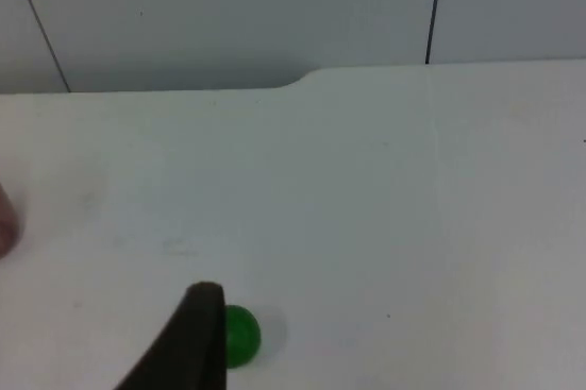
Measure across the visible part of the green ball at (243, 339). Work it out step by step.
True span ≈ 4.0 cm
Edge pixels: (243, 307), (243, 365)
Span in pixels = 365 - 307 = 58 px
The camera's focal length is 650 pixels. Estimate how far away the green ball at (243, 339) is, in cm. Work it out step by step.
Depth = focal length × true span / span in pixels = 650 × 4.0 / 58 = 44.8 cm
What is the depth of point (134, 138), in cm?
66.7
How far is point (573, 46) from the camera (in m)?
0.665
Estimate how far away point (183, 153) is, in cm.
64.5
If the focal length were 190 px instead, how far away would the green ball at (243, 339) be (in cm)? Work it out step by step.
Depth = focal length × true span / span in pixels = 190 × 4.0 / 58 = 13.1 cm
